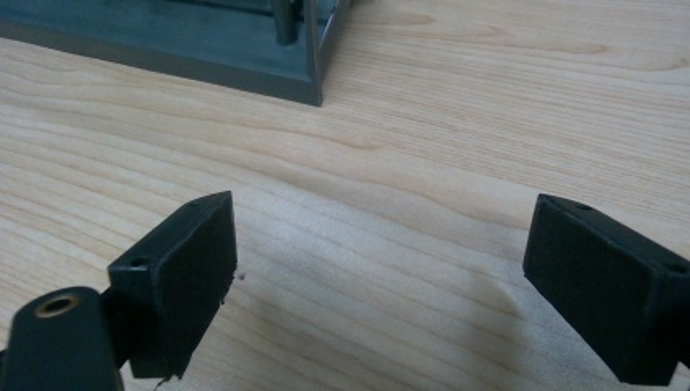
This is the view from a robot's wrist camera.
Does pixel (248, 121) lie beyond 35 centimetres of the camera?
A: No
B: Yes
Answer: A
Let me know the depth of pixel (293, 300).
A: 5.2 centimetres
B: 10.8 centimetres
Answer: B
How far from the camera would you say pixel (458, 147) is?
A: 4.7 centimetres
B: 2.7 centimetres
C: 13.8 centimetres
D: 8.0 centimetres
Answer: C
